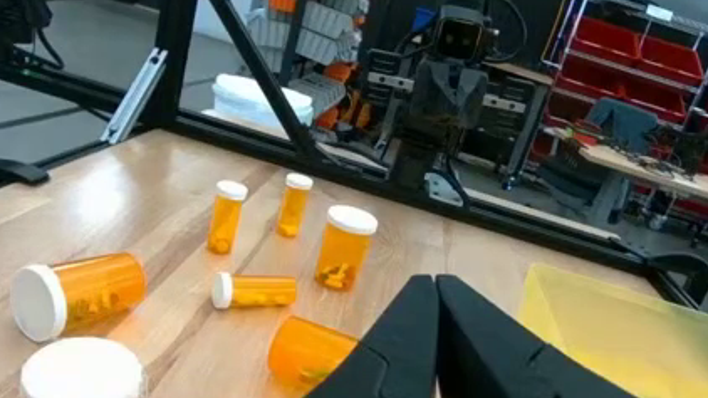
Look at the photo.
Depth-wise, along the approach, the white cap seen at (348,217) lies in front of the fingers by 34.2 cm.
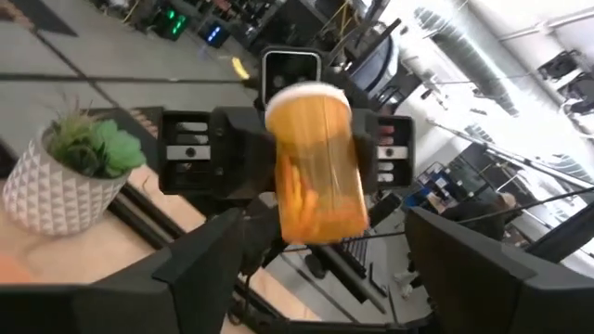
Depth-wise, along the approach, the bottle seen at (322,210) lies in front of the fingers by 1.7 cm.
